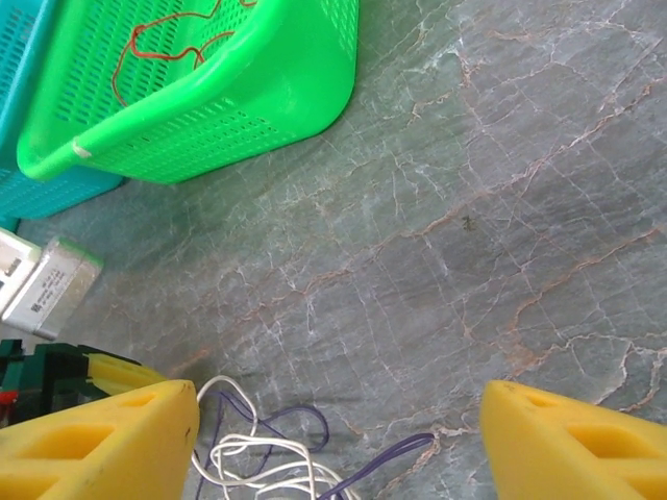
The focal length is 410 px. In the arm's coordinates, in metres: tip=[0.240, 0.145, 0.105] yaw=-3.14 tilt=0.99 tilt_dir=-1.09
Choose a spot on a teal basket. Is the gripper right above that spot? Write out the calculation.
Teal basket: pixel (26, 198)
Where the gripper would land: (471, 403)
Gap right in the picture ≈ -0.386 m
Gap up in the picture ≈ 0.186 m
Picture right, in the arm's axes = (cos(yaw), sin(yaw)) = (cos(-3.14), sin(-3.14)) = (-1.000, -0.002)
Picture up, in the arm's axes = (-sin(yaw), cos(yaw)) = (0.002, -1.000)
Move = gap right · picture right + gap up · picture up = -0.386 · (-1.000, -0.002) + 0.186 · (0.002, -1.000) = (0.386, -0.185) m
New position = tip + move = (0.240, 0.145) + (0.386, -0.185) = (0.626, -0.040) m
Distance to move = √(0.386² + (-0.185)²) = 0.428 m
Lined up (within 0.02 m)? 0.428 ≥ 0.02, so no
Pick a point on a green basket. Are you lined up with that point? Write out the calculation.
Green basket: pixel (272, 83)
Where the gripper would land: (471, 403)
Gap right in the picture ≈ -0.057 m
Gap up in the picture ≈ 0.144 m
Picture right, in the arm's axes = (cos(yaw), sin(yaw)) = (cos(-3.14), sin(-3.14)) = (-1.000, -0.002)
Picture up, in the arm's axes = (-sin(yaw), cos(yaw)) = (0.002, -1.000)
Move = gap right · picture right + gap up · picture up = -0.057 · (-1.000, -0.002) + 0.144 · (0.002, -1.000) = (0.057, -0.144) m
New position = tip + move = (0.240, 0.145) + (0.057, -0.144) = (0.297, 0.001) m
Distance to move = √(0.057² + (-0.144)²) = 0.155 m
Lined up (within 0.02 m)? 0.155 ≥ 0.02, so no
